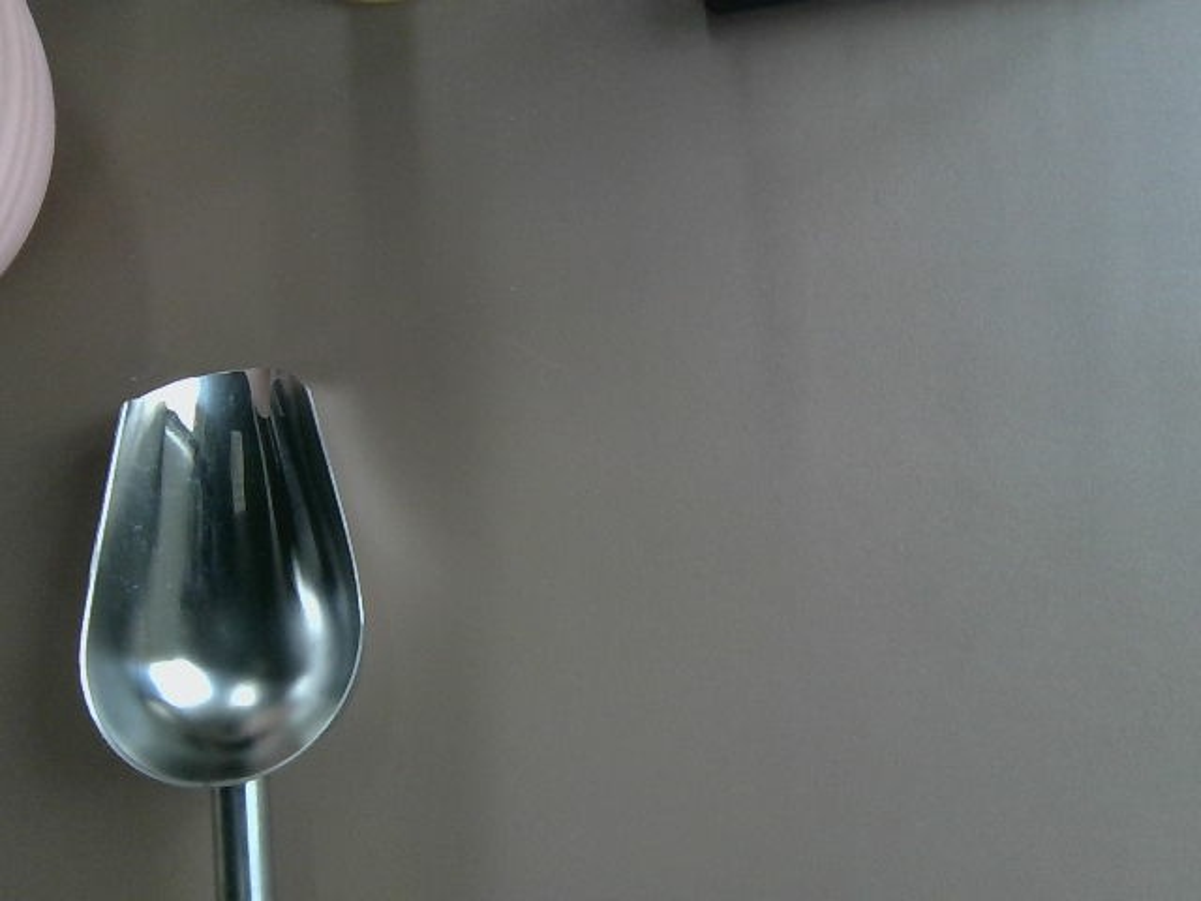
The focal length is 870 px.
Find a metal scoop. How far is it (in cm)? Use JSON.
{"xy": [222, 582], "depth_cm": 30.9}
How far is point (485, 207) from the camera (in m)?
0.339
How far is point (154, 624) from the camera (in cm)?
30.3
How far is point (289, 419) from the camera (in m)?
0.318
